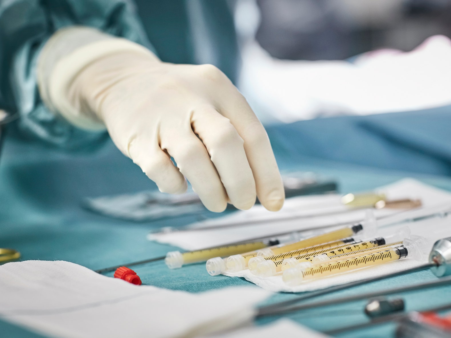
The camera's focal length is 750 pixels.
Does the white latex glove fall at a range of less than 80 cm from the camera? Yes
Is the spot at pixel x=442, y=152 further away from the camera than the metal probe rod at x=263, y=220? Yes
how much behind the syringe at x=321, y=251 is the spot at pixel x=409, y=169 39.6 cm
